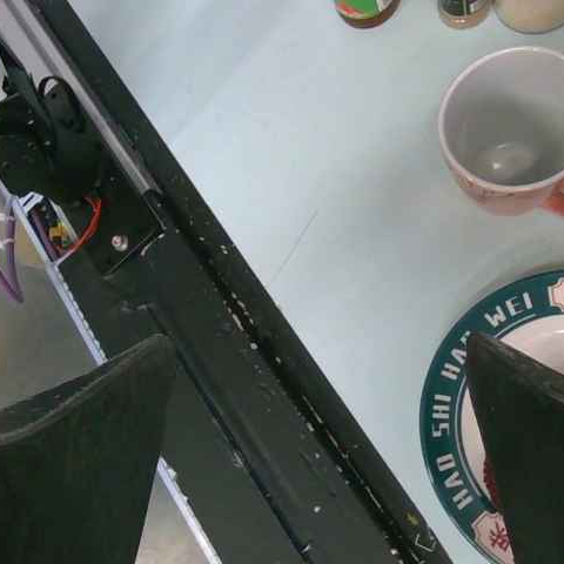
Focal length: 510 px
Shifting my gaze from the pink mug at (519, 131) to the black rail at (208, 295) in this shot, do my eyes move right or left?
left

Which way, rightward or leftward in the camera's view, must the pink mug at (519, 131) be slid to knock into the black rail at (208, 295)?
leftward

